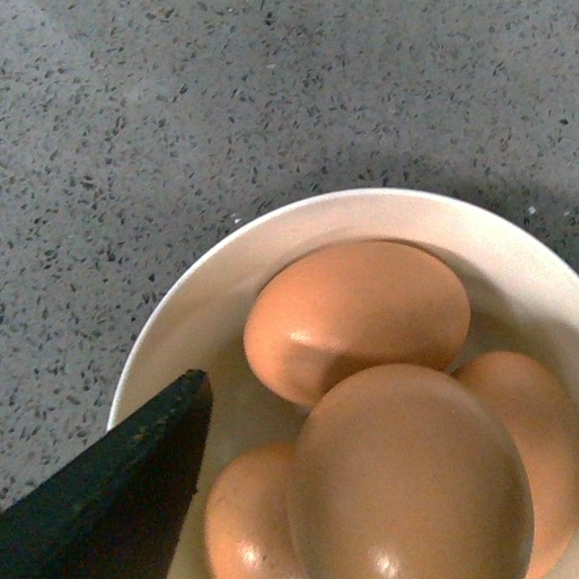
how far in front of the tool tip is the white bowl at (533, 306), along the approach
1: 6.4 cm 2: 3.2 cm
2
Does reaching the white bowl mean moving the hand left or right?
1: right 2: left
1
